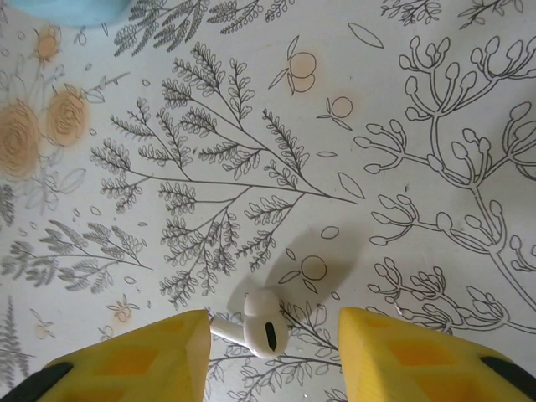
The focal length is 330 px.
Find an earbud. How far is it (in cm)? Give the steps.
Pixel: (263, 334)
Edges: (243, 345), (270, 291)
Size in the image = √((270 - 243)² + (345 - 291)²) = 60 px
Real size ≈ 2.1 cm
Distance = focal length · real size / size in the image = 330 · 2.1 / 60 = 11.6 cm
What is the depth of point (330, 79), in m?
0.108
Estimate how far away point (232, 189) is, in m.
0.124
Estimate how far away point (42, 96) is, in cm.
16.4
